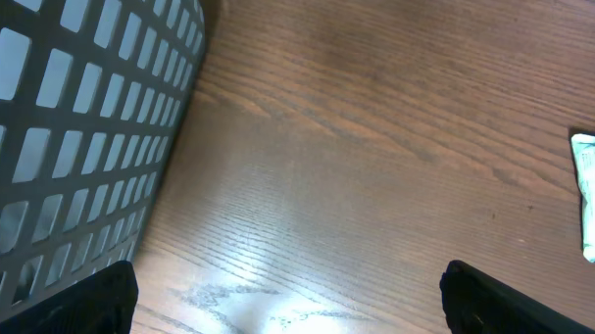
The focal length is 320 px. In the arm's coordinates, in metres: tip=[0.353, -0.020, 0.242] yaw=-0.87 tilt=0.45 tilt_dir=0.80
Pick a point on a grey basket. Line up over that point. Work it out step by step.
Grey basket: pixel (85, 55)
Spot straight below the gripper: (295, 196)
Error right in the image ≈ -0.103 m
Error up in the image ≈ 0.088 m
Image right, in the arm's axes = (cos(yaw), sin(yaw)) = (cos(-0.87), sin(-0.87)) = (0.645, -0.764)
Image up, in the arm's axes = (-sin(yaw), cos(yaw)) = (0.764, 0.645)
Move = error right × image right + error up × image up = -0.103 × (0.645, -0.764) + 0.088 × (0.764, 0.645) = (0.001, 0.135) m
Target = tip + move = (0.353, -0.020) + (0.001, 0.135) = (0.354, 0.115) m
Distance to move = √(0.001² + 0.135²) = 0.135 m
Already lined up (within 0.02 m)? 0.135 ≥ 0.02, so no
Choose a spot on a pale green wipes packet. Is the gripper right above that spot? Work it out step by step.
Pale green wipes packet: pixel (582, 141)
Spot straight below the gripper: (295, 196)
Error right in the image ≈ 0.293 m
Error up in the image ≈ 0.062 m
Image right, in the arm's axes = (cos(yaw), sin(yaw)) = (cos(-0.87), sin(-0.87)) = (0.645, -0.764)
Image up, in the arm's axes = (-sin(yaw), cos(yaw)) = (0.764, 0.645)
Move = error right × image right + error up × image up = 0.293 × (0.645, -0.764) + 0.062 × (0.764, 0.645) = (0.236, -0.184) m
Target = tip + move = (0.353, -0.020) + (0.236, -0.184) = (0.589, -0.204) m
Distance to move = √(0.236² + (-0.184)²) = 0.299 m
Lined up (within 0.02 m)? 0.299 ≥ 0.02, so no
